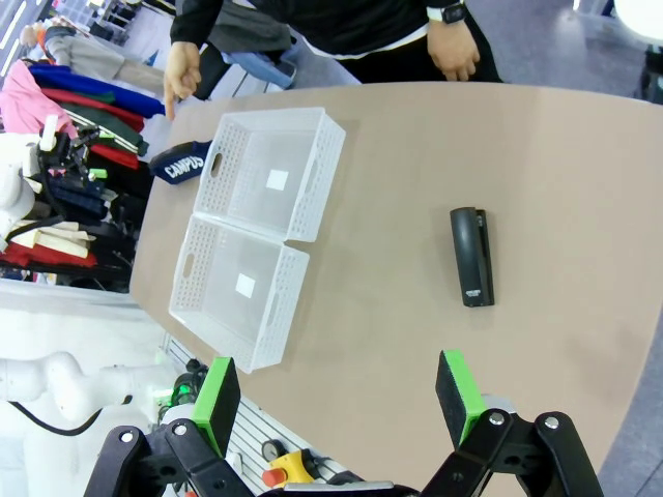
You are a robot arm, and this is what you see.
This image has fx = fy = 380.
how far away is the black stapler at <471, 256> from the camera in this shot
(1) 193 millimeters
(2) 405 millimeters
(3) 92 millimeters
(2) 405 millimeters
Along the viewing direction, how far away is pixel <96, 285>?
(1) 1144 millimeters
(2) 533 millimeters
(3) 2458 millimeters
(3) 2458 millimeters
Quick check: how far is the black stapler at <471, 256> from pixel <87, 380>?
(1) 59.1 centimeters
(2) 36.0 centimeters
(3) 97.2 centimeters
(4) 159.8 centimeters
(3) 97.2 centimeters
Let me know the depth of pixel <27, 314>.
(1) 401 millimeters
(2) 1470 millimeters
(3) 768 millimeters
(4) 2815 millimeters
(2) 1470 millimeters
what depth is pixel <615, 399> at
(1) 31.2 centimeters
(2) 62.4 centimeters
(1) 31.2 centimeters
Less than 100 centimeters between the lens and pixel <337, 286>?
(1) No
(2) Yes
(2) Yes
